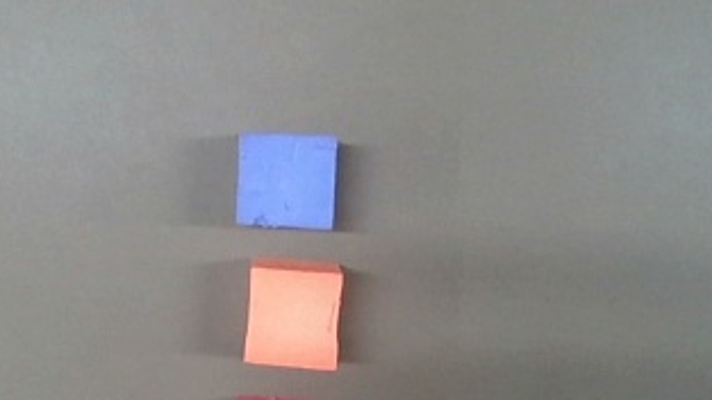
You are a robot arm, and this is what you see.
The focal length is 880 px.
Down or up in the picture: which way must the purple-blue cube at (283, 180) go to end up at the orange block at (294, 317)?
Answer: Down.
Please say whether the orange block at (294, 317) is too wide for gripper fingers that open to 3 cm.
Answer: Yes.
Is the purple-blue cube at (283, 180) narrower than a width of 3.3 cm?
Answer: No.
